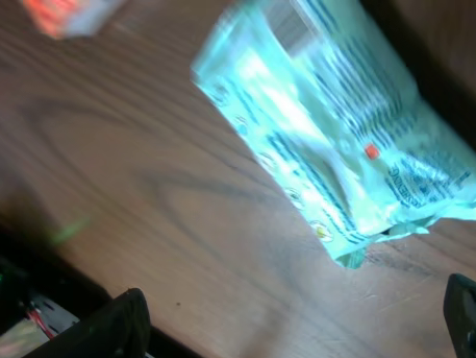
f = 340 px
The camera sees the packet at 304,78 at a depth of 12 cm.
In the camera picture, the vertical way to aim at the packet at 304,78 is up.
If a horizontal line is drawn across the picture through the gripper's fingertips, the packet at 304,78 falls above it.
